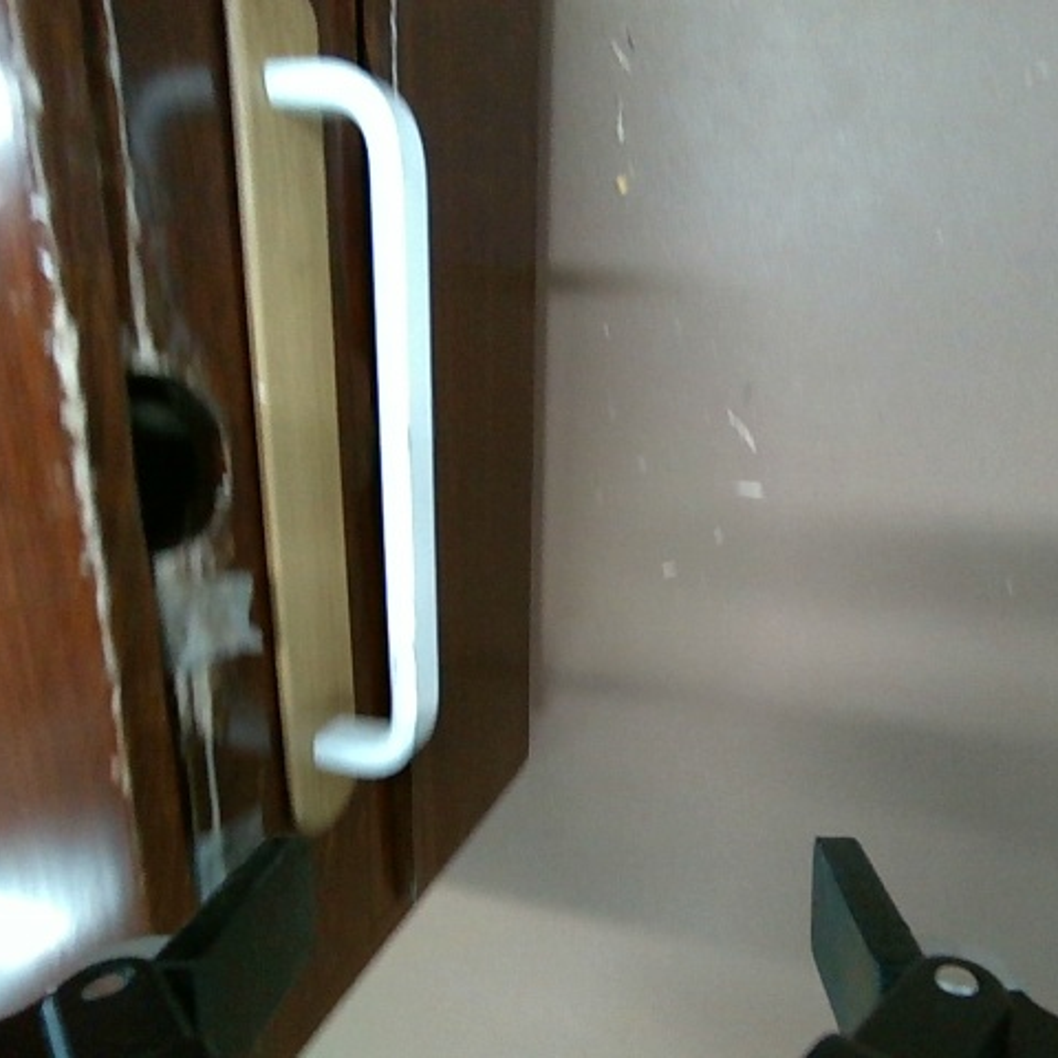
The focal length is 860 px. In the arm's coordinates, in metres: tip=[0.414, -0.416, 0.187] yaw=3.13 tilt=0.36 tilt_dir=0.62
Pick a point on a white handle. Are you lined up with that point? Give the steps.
White handle: at (366, 748)
Going straight down, the gripper lands at: (727, 555)
Gap right in the picture ≈ -0.065 m
Gap up in the picture ≈ -0.005 m
Picture right, in the arm's axes = (cos(yaw), sin(yaw)) = (cos(3.13), sin(3.13)) = (-1.000, 0.012)
Picture up, in the arm's axes = (-sin(yaw), cos(yaw)) = (-0.012, -1.000)
Move = gap right × picture right + gap up × picture up = -0.065 × (-1.000, 0.012) + (-0.005) × (-0.012, -1.000) = (0.065, 0.004) m
New position = tip + move = (0.414, -0.416) + (0.065, 0.004) = (0.479, -0.412) m
Length of the move = √(0.065² + 0.004²) = 0.065 m
Lined up (within 0.02 m)? 0.065 ≥ 0.02, so no
